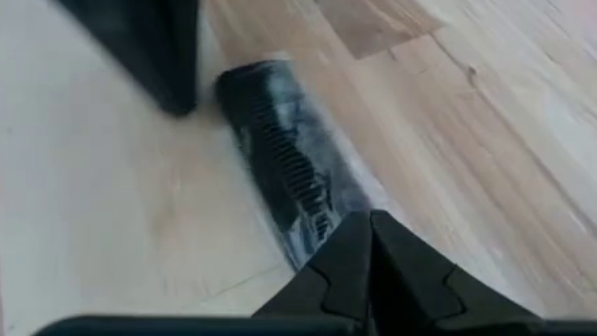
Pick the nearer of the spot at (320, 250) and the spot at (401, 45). the spot at (320, 250)
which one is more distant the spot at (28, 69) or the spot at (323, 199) the spot at (28, 69)
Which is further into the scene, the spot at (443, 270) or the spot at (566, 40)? the spot at (566, 40)
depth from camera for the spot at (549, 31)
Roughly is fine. 16 centimetres
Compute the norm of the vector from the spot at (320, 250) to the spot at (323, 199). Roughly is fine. 5 centimetres
